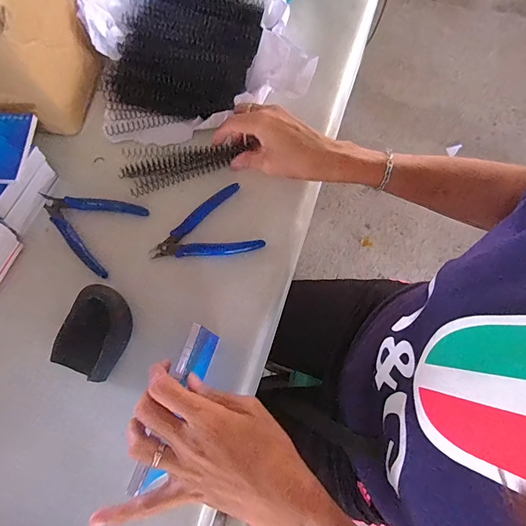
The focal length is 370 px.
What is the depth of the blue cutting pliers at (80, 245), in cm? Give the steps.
Opposite edges: (47, 212), (149, 212)
Actual size across the line of sight ≈ 11.7 cm
Size in the image = 149 - 47 = 102 px
Depth = focal length * actual size / size in the image = 370 * 11.7 / 102 = 42.4 cm
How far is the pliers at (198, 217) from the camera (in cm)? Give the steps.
Opposite edges: (151, 257), (265, 242)
Actual size across the line of sight ≈ 13.1 cm
Size in the image = sqrt((265 - 151)^2 + (257 - 242)^2) = 115 px
Depth = focal length * actual size / size in the image = 370 * 13.1 / 115 = 42.1 cm
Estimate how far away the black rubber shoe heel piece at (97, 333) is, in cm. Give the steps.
Opposite edges: (116, 290), (75, 371)
Actual size across the line of sight ≈ 9.2 cm
Size in the image = sqrt((116 - 75)^2 + (371 - 290)^2) = 91 px
Depth = focal length * actual size / size in the image = 370 * 9.2 / 91 = 37.4 cm
